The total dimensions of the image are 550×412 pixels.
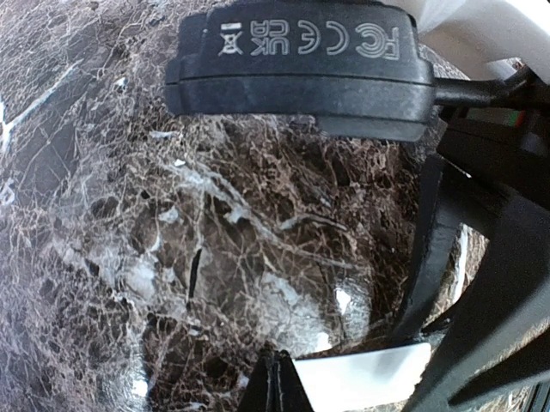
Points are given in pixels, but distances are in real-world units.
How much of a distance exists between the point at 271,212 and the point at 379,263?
0.047 m

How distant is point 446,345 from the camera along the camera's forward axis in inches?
2.36

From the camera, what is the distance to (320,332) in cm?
10.1

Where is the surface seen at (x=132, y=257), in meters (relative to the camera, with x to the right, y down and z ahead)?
(-0.047, 0.017, 0.094)

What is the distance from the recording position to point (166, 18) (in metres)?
0.111

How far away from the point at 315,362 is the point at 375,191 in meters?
0.070

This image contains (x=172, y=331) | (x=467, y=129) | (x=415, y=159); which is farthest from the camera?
(x=415, y=159)

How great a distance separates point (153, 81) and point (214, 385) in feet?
0.390

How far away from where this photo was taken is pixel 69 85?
99mm

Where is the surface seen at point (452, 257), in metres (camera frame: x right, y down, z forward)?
(0.085, 0.023, 0.117)

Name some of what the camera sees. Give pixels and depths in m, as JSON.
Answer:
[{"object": "cover", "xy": [365, 378], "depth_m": 0.094}]

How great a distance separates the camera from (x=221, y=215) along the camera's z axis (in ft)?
0.335

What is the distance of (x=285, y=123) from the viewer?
112 millimetres

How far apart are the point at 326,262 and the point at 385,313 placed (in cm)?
3.4

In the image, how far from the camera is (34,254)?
8.7cm

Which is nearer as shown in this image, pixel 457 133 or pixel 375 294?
pixel 457 133

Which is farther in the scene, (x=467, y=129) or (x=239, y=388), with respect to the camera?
(x=239, y=388)

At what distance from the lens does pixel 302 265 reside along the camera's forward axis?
104mm
